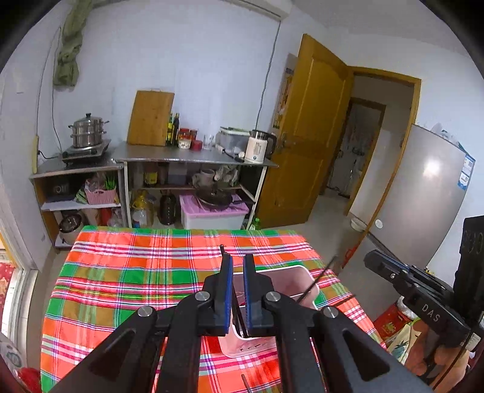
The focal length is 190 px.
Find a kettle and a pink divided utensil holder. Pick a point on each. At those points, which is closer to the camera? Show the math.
Kettle: pixel (256, 153), depth ≈ 130.2 cm
Pink divided utensil holder: pixel (99, 197), depth ≈ 93.1 cm
Depths: 93.1 < 130.2
Closer: pink divided utensil holder
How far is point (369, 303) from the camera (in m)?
0.936
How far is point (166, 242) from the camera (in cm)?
48.8
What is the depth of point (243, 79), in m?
1.340
